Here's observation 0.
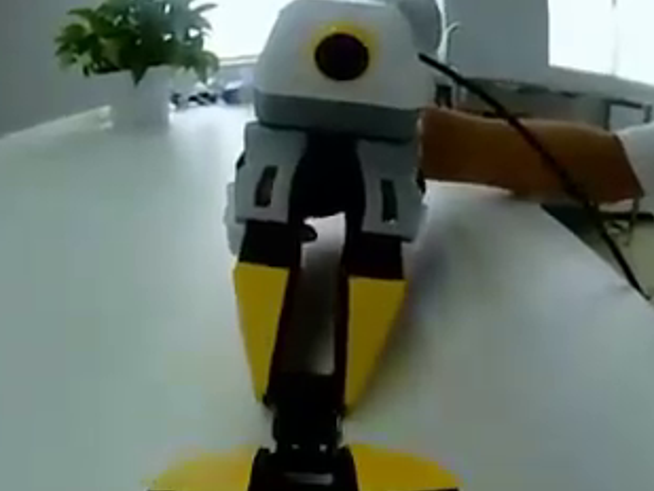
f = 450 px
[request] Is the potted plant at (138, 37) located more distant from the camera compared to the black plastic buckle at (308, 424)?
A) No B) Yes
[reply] B
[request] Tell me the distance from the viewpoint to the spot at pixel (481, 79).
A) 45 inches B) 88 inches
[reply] B
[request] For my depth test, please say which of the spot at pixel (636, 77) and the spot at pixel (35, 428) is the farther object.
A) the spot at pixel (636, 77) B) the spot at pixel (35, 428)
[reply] A
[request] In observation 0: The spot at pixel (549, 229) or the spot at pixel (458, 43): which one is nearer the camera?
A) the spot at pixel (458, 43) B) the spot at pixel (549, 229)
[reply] B
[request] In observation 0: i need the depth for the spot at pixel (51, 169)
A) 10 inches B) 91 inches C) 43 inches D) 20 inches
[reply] D
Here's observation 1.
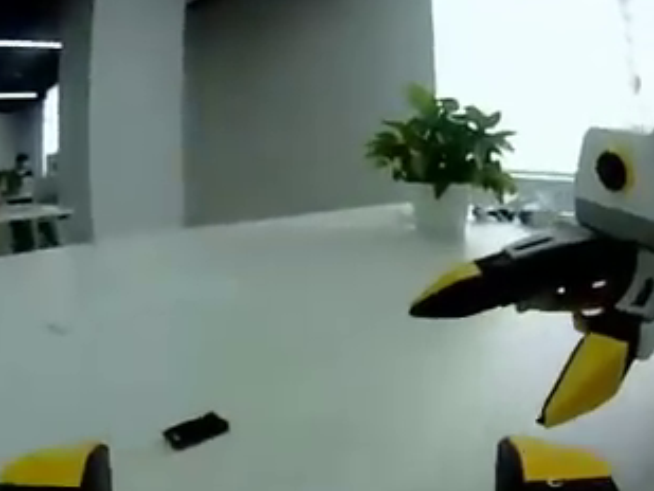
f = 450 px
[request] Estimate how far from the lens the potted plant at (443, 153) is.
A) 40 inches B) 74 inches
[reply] A
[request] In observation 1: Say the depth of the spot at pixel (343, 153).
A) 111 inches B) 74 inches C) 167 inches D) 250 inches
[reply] A
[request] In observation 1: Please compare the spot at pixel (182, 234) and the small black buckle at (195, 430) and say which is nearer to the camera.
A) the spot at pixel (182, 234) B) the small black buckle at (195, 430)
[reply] B
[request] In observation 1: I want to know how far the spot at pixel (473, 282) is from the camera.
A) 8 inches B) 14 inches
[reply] A
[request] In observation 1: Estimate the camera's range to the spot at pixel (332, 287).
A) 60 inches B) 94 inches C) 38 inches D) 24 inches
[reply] D
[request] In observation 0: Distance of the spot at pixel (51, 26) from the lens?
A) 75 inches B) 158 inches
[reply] A
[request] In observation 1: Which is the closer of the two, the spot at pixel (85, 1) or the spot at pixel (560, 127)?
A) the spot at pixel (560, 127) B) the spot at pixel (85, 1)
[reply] A
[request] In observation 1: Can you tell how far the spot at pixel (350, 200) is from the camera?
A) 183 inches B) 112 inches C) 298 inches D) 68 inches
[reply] B
